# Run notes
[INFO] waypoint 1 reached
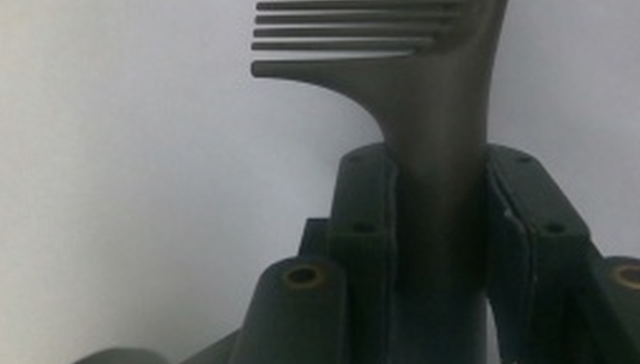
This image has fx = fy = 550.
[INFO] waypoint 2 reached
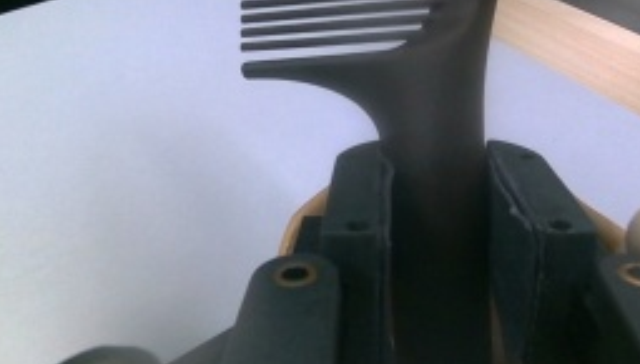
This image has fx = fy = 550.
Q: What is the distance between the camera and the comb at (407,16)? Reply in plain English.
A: 85 mm.
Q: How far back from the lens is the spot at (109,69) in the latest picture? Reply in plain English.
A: 311 mm, roughly.
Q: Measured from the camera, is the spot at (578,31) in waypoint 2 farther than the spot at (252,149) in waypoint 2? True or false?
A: True
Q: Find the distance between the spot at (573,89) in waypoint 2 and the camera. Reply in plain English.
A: It's 249 mm away.
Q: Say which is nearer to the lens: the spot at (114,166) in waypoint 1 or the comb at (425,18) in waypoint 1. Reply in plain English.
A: That's the comb at (425,18) in waypoint 1.
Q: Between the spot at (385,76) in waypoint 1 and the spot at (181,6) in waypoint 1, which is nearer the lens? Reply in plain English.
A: The nearer one is the spot at (385,76) in waypoint 1.
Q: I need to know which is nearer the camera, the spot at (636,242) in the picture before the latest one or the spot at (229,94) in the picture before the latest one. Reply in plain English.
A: The spot at (636,242) in the picture before the latest one, by the look of it.
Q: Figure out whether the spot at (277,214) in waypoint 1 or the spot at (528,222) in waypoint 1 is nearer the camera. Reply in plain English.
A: The spot at (528,222) in waypoint 1.
